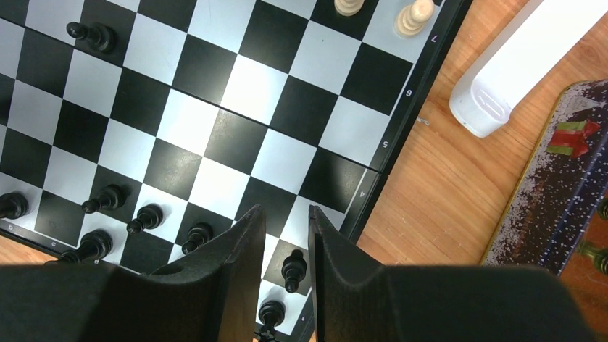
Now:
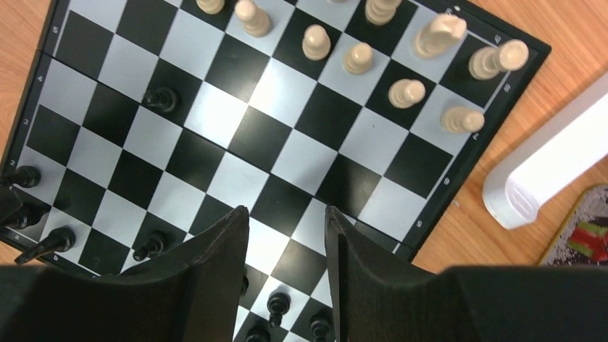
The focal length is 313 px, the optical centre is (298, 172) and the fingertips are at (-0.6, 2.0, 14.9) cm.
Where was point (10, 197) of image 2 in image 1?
out of view
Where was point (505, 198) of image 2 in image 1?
[471, 100]
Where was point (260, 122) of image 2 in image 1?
[202, 52]
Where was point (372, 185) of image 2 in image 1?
[329, 107]
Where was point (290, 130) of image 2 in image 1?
[235, 56]
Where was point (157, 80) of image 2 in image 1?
[87, 16]
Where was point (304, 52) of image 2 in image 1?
out of view
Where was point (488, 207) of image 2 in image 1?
[457, 118]
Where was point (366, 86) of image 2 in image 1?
out of view
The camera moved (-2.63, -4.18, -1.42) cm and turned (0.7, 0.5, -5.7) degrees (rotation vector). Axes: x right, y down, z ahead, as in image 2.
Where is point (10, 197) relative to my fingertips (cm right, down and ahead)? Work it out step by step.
Match in image 1: out of view, so can't triangulate
Depth ≈ 15.4 cm
Right of the camera ≈ -14.4 cm
Down from the camera ≈ 1.3 cm
From the fingertips = (right, down, depth) − fingertips = (-14.4, 1.3, 15.4) − (-0.6, 2.0, 14.9) = (-13.8, -0.7, 0.5) cm
Is that point where the fingertips would close? no
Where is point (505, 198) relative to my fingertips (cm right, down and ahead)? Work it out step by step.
Match in image 1: (471, 100)
Lens distortion: small
With the camera's turn undone = (471, 100) rotated by (-0.7, -0.5, 5.7) degrees = (473, 122)
Shift in y = 122 − 198 = -76 px
Pixels from centre = 122 − 172 = -50 px
Depth = (focal length × move down − pixels from centre × move ahead) / shift = (313 × (-4.18) − (-50) × (-1.42)) / (-76) = (-1308.34 − 71) / (-76) = -1379.34 / (-76) = 18.1 cm
Right of the camera ≈ 12.1 cm
Down from the camera ≈ 1.5 cm
From the fingertips = (right, down, depth) − fingertips = (12.1, 1.5, 18.1) − (-0.6, 2.0, 14.9) = (12.7, -0.5, 3.2) cm
Is that point where the fingertips would close? no
